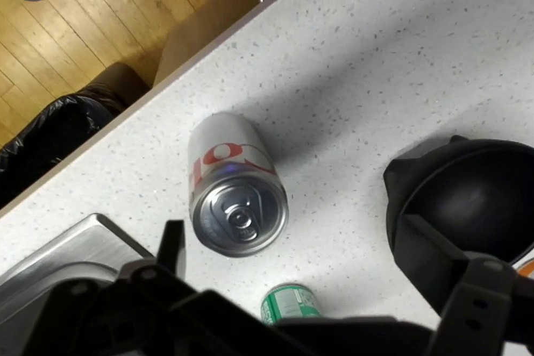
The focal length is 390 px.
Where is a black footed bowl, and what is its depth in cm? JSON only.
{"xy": [482, 199], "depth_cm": 32.9}
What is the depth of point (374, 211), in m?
0.350
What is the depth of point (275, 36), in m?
0.273
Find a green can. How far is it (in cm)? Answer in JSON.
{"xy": [291, 301], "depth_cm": 35.7}
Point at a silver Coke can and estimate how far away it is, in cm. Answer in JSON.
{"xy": [241, 214], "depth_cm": 21.6}
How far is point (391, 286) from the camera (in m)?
0.395
